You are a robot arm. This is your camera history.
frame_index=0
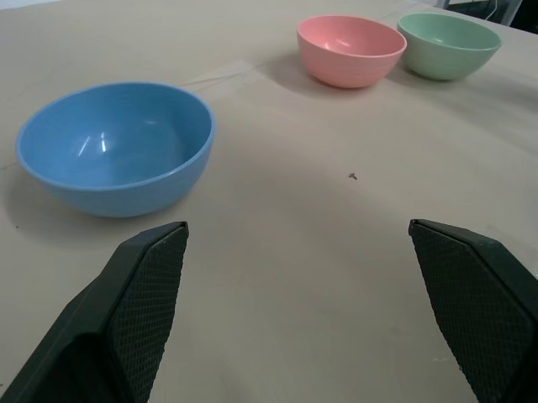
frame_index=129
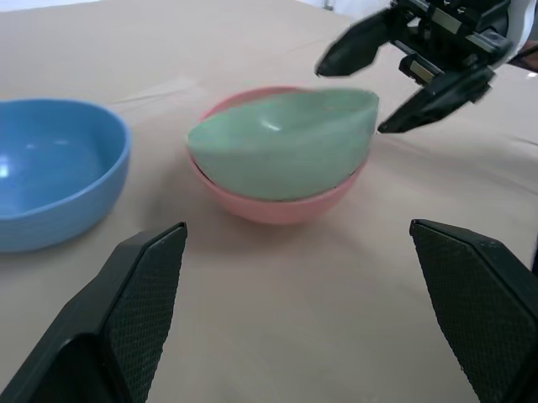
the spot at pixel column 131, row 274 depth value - 3 inches
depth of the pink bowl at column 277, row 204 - 8 inches
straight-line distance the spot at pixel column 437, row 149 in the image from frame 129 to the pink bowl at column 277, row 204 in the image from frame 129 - 10 inches
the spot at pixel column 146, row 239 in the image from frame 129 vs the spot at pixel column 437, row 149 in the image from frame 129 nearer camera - the spot at pixel column 146, row 239 in the image from frame 129
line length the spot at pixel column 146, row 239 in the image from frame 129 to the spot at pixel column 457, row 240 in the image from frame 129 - 3 inches
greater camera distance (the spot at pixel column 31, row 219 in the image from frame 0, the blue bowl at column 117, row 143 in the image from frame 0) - the blue bowl at column 117, row 143 in the image from frame 0
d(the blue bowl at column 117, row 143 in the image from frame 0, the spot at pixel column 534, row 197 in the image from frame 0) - 15 inches
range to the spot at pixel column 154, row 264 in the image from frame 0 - 3 inches
